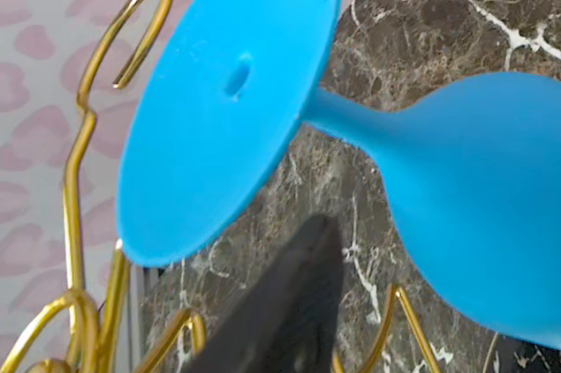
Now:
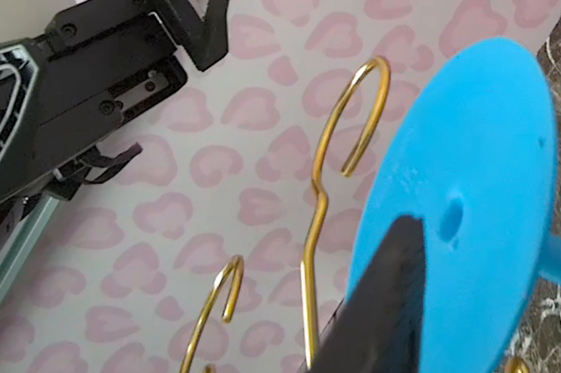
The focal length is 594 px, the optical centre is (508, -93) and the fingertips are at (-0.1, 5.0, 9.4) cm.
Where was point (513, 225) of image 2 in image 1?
[292, 69]
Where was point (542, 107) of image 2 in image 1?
out of view
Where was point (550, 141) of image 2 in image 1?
out of view
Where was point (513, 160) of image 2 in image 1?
[298, 16]
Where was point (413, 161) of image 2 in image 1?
[202, 33]
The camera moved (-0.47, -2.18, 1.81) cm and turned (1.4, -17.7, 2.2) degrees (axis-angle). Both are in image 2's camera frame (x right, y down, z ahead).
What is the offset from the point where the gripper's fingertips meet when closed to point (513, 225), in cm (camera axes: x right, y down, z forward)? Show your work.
In image 1: (292, 69)
Lens distortion: small
Without the rotation = (292, 69) rotated by (-1.4, 17.7, -2.2) degrees = (490, 79)
Shift in y = 79 − 225 = -146 px
Pixels from centre = 79 − (-93) = 172 px
Depth = (focal length × move down − pixels from centre × move ahead) / shift = (594 × (-2.18) − 172 × 1.81) / (-146) = (-1294.92 − 311.32) / (-146) = -1606.24 / (-146) = 11.0 cm
Right of the camera ≈ 0.1 cm
Down from the camera ≈ 5.5 cm
From the fingertips = (right, down, depth) − fingertips = (0.1, 5.5, 11.0) − (-0.1, 5.0, 9.4) = (0.2, 0.5, 1.6) cm
Between the fingers? maybe
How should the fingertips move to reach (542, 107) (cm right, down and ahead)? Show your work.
In image 1: out of view, so can't triangulate
Depth ≈ 10.7 cm
Right of the camera ≈ 0.6 cm
Down from the camera ≈ 3.4 cm
From the fingertips = (right, down, depth) − fingertips = (0.6, 3.4, 10.7) − (-0.1, 5.0, 9.4) = (0.7, -1.6, 1.3) cm
Between the fingers? no
